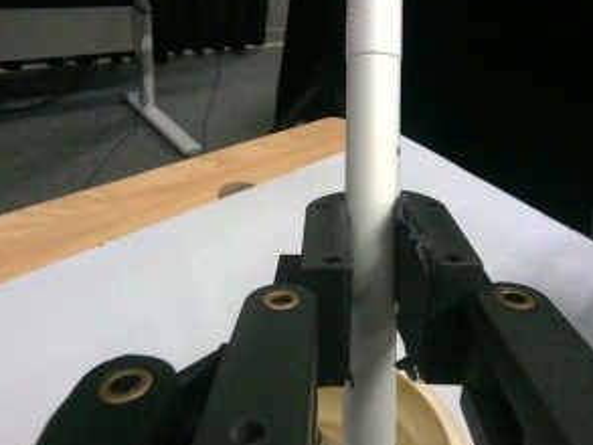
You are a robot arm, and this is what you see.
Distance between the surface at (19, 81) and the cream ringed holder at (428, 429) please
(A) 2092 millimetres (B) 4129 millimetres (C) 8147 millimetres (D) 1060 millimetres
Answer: (A)
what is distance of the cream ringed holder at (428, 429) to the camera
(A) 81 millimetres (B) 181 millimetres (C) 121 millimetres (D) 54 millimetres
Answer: (B)
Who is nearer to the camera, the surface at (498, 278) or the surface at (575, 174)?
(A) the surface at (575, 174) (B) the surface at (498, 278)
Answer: (B)
